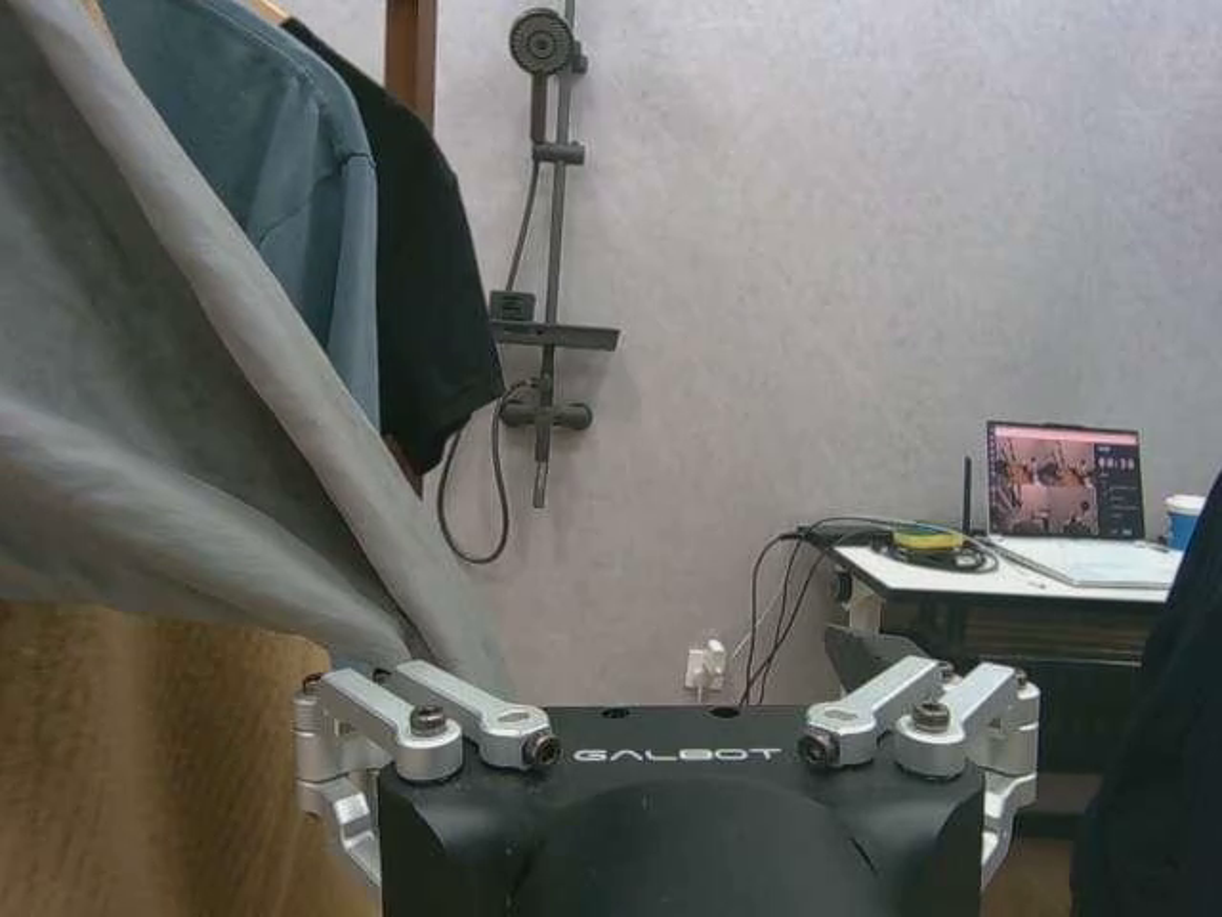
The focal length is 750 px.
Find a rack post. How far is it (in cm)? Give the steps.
Position in the image: (411, 46)
Edge pixels: (384, 64), (436, 64)
Apparent span = 436 - 384 = 52 px
Actual span ≈ 5.1 cm
Depth = focal length · actual span / apparent span = 750 · 5.1 / 52 = 73.6 cm
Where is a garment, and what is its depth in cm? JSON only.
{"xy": [430, 287], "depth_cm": 47.3}
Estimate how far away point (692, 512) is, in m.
1.627
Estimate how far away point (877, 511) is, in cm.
164.8
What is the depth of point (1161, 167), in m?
1.583
